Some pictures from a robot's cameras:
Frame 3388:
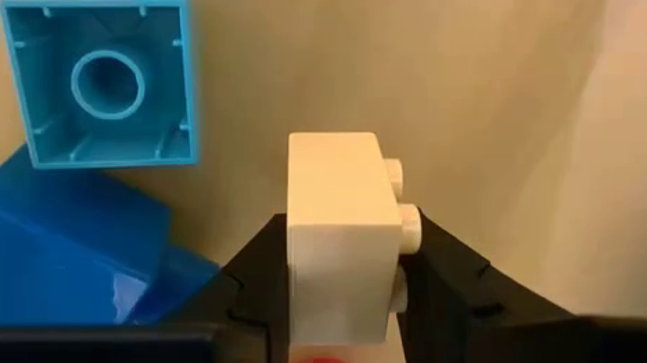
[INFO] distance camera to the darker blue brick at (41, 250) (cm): 8.2
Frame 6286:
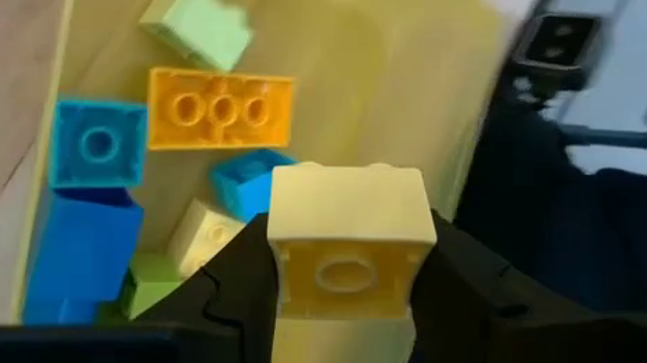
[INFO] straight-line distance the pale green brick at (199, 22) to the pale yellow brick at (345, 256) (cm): 11.2
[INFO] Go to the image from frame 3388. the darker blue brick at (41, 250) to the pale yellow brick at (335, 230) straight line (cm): 5.4
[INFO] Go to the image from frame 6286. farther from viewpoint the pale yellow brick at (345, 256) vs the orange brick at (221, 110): orange brick
